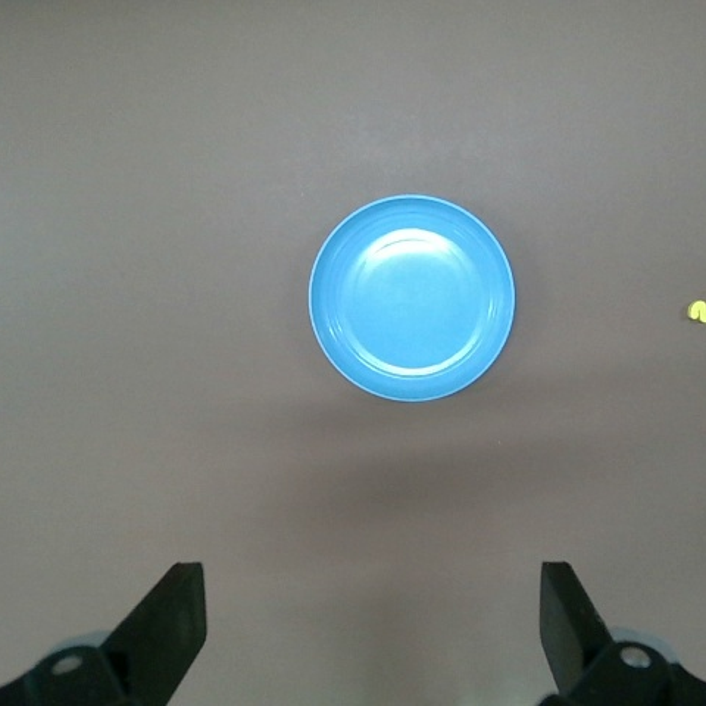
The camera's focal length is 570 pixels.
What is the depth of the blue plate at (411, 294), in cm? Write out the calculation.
True span ~ 19.7 cm
Opposite edges: (309, 298), (514, 298)
Span in pixels = 514 - 309 = 205 px
Depth = focal length * true span / span in pixels = 570 * 19.7 / 205 = 54.8 cm
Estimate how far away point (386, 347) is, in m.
0.572
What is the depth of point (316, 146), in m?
0.548
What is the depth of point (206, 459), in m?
0.603
